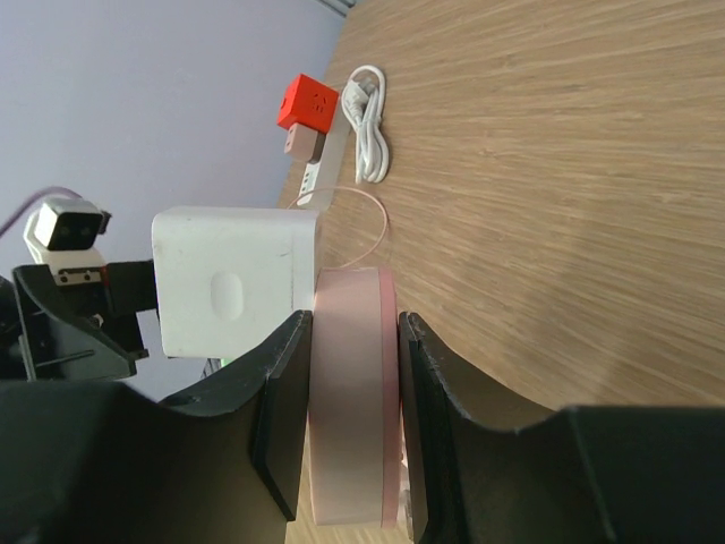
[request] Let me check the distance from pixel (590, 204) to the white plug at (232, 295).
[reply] 22.1 centimeters
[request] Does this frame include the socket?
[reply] yes
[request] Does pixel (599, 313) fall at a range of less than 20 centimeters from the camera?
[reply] no
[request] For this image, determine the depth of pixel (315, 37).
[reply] 81.0 centimeters
